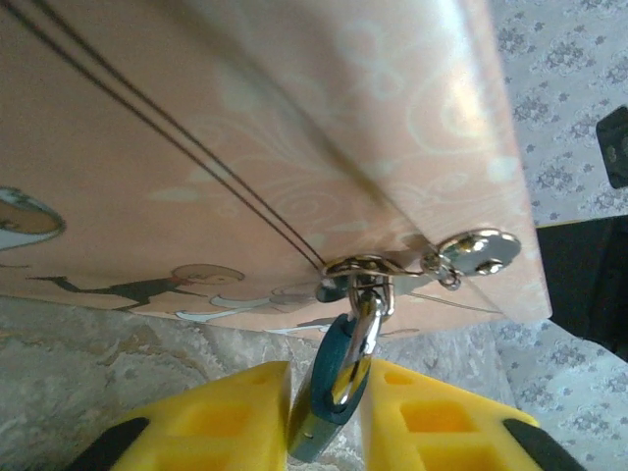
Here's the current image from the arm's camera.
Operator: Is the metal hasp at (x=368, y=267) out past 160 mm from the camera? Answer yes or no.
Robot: No
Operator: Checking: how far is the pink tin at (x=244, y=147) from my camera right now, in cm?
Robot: 5 cm, roughly.
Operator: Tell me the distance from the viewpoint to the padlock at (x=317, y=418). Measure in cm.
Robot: Around 7 cm.
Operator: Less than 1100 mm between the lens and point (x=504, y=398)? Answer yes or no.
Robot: Yes
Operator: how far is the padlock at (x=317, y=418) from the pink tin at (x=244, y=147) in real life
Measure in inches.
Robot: roughly 2 in
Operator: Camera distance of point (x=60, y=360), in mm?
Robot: It's 74 mm away.
